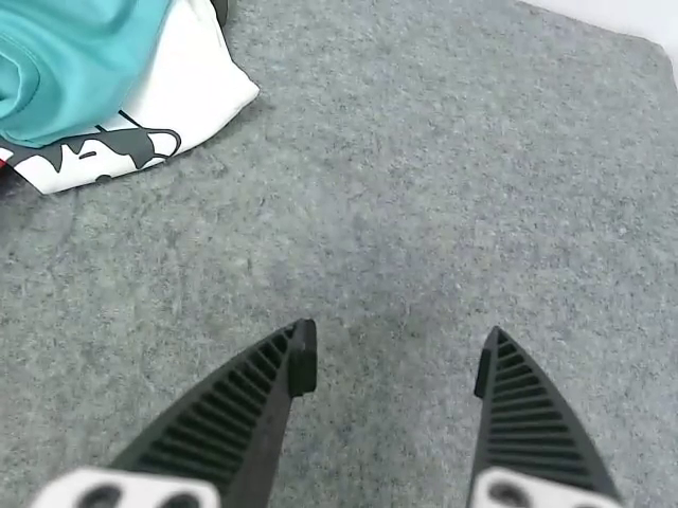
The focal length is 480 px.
Quick one: depth of the surface at x=296, y=423? Use centimetres.
=> 26.6 cm
How far away from the viewer does the surface at x=36, y=187 sit? Use centimetres.
=> 26.2 cm
distance camera the surface at x=411, y=116
Use centimetres.
=> 39.0 cm
depth of the surface at x=332, y=52
Use centimetres.
=> 39.3 cm
What's the z-distance of the surface at x=132, y=399 from the camera? Use centimetres.
=> 24.7 cm
How much further from the lens than the surface at x=124, y=313 is the surface at x=644, y=325? Use centimetres.
=> 11.2 cm
what is distance between the surface at x=411, y=116 and the surface at x=124, y=313
Use centimetres.
=> 26.0 cm
Find the distance between the surface at x=132, y=399 and the surface at x=644, y=325. Use centimetres.
=> 36.6 cm
